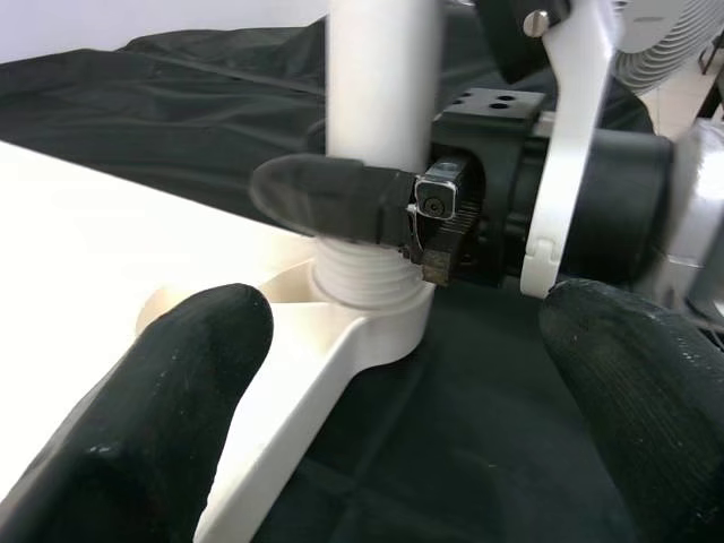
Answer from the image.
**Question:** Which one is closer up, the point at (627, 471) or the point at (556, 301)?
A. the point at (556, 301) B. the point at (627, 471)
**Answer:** B

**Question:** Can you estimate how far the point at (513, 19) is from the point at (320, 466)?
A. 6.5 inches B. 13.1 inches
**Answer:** A

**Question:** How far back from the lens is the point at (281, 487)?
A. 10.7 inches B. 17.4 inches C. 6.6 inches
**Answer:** C

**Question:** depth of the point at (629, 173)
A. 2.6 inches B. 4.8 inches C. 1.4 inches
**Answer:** B

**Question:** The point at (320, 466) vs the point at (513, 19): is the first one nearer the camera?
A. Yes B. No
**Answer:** B

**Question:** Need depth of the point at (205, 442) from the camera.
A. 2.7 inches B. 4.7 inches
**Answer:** A

